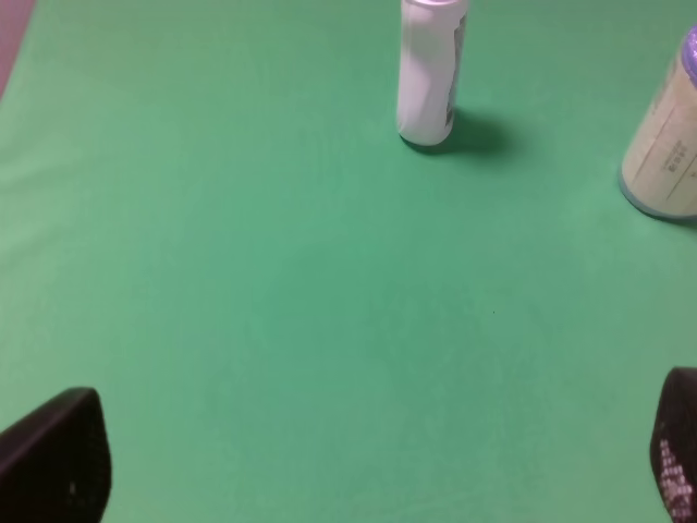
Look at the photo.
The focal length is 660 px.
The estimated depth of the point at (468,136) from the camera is 45.4 centimeters.
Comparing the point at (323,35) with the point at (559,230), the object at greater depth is the point at (323,35).
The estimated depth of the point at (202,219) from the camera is 42.0 centimeters.
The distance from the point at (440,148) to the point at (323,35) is 13.9 centimeters.
